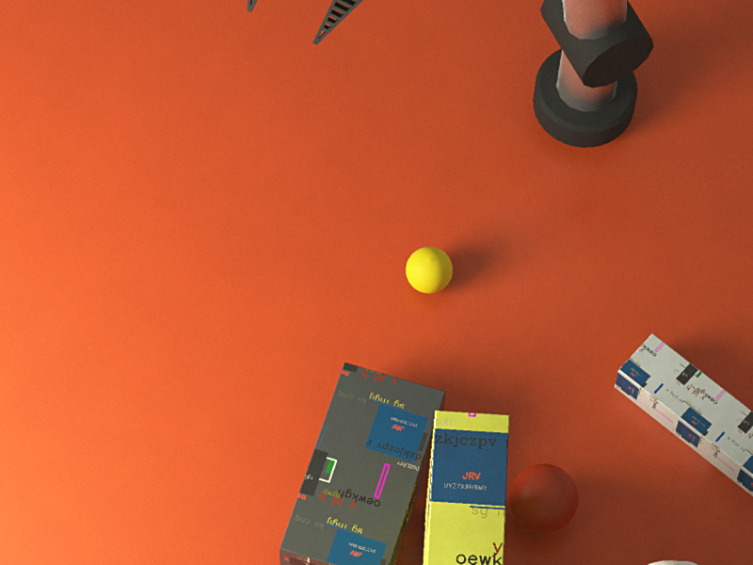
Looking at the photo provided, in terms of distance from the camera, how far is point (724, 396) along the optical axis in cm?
226.3

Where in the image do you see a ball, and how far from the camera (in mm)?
(429, 269), 2308 mm

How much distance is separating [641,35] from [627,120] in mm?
138

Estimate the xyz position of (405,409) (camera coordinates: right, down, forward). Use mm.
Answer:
(23, 103, 2228)

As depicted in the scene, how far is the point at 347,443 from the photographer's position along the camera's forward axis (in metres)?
2.214

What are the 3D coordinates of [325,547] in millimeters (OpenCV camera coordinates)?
(-41, 211, 2175)

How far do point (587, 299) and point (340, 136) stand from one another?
26.6 centimetres

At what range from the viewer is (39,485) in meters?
2.257

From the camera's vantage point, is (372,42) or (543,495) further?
(372,42)

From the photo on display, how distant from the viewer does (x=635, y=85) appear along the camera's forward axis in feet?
7.860

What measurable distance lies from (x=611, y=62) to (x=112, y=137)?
1.471 feet

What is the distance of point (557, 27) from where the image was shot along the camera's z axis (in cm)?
229.3

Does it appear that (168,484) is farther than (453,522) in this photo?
Yes

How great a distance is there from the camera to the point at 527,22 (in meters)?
2.460

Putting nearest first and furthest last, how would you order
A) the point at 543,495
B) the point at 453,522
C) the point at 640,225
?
the point at 453,522 < the point at 543,495 < the point at 640,225

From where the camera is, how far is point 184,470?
2.266 m

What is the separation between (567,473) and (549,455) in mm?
53

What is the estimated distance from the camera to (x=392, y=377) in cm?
224.0
